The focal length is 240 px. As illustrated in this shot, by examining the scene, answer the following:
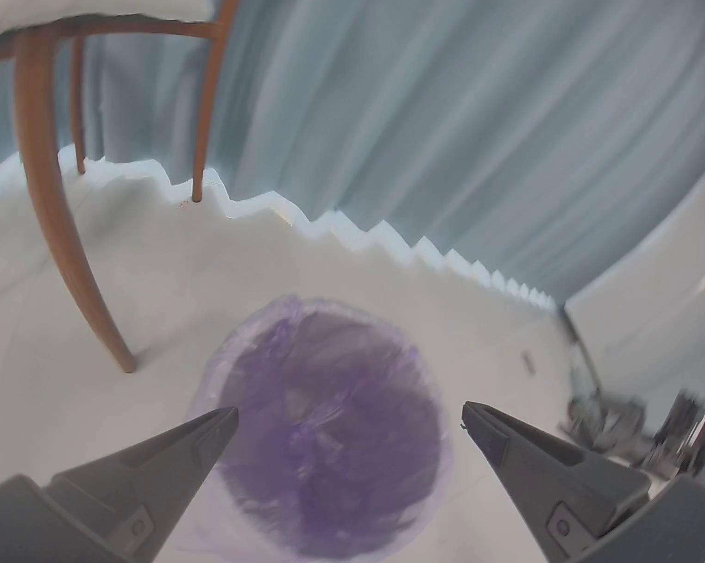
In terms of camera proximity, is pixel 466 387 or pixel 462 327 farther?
pixel 462 327

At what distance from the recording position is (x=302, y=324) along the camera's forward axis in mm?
227

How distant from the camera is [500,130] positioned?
520 millimetres

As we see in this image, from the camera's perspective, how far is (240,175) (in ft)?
1.611

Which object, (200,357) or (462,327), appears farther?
(462,327)

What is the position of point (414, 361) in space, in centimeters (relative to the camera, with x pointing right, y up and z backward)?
(6.7, -8.6, -24.4)

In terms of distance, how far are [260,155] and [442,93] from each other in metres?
0.437

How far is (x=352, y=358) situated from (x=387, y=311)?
0.392 metres

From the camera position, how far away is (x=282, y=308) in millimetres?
206

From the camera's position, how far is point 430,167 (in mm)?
663

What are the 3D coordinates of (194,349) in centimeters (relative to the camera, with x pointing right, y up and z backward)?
(-25.8, -11.0, -33.8)

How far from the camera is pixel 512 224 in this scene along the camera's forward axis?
0.849 metres

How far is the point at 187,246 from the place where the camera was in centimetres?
43.7

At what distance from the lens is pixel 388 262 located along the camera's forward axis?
2.546ft

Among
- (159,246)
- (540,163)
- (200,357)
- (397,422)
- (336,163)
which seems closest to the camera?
(397,422)

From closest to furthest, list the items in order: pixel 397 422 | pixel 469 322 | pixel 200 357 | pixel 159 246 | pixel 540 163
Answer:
pixel 397 422 → pixel 200 357 → pixel 159 246 → pixel 540 163 → pixel 469 322

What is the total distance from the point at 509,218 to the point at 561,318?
5.945ft

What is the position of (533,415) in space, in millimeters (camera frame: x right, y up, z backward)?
(727, -524, -736)

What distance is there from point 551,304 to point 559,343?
1.285 ft

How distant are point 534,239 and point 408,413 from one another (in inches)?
43.89

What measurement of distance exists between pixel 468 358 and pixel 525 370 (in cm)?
44.6

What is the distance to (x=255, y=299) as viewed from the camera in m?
0.458

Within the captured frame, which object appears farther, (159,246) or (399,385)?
(159,246)
